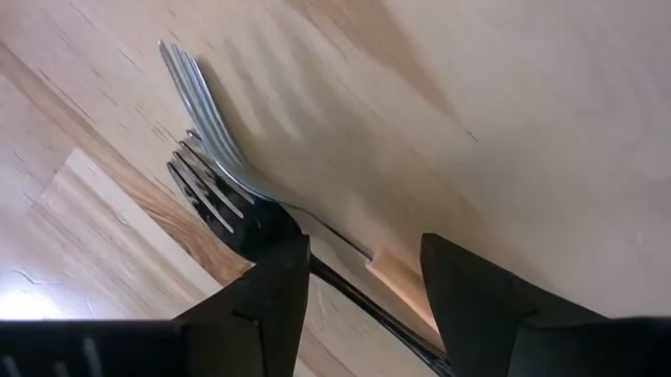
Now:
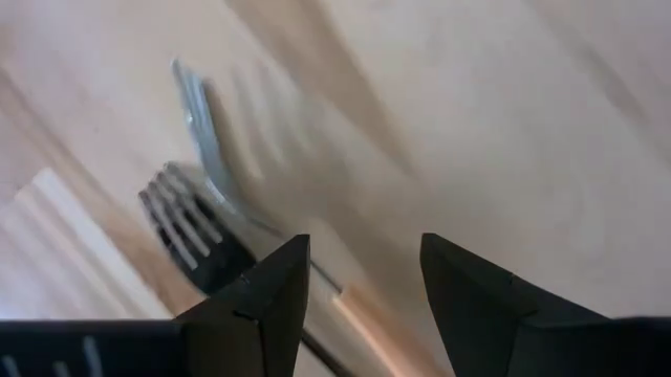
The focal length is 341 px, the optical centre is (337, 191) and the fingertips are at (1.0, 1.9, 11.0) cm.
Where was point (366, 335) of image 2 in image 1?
[405, 294]
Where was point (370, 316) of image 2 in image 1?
[406, 276]
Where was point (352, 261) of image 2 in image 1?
[382, 223]
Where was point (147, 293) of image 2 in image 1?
[191, 264]
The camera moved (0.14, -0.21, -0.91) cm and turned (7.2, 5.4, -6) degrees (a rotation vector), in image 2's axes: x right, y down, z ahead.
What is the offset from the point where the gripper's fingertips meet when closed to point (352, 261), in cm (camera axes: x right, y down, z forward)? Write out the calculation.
In image 1: (382, 223)
Lens distortion: small
Corrected for the turn = (382, 223) rotated by (-7.2, -5.4, 6) degrees = (344, 269)
Shift in x = 344 - 352 = -8 px, too small to triangulate
Depth by eye ≈ 13.0 cm
Right of the camera = (x - centre x) * depth / focal length = (352 - 337) * 13.0 / 341 = 0.6 cm
Down from the camera = (y - centre y) * depth / focal length = (261 - 191) * 13.0 / 341 = 2.7 cm
Offset = (right, down, depth) - fingertips = (0.6, 2.7, 13.0) - (1.0, 1.9, 11.0) = (-0.4, 0.8, 2.0) cm
Is that point where the fingertips would close? no
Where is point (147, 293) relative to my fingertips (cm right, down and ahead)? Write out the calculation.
In image 1: (191, 264)
Lens distortion: small, but the point shifts too little to triangulate reliably
Depth by eye ≈ 13.4 cm
Right of the camera ≈ -7.6 cm
Down from the camera ≈ 4.1 cm
Offset = (right, down, depth) - fingertips = (-7.6, 4.1, 13.4) - (1.0, 1.9, 11.0) = (-8.6, 2.2, 2.4) cm
Is that point where the fingertips would close? no
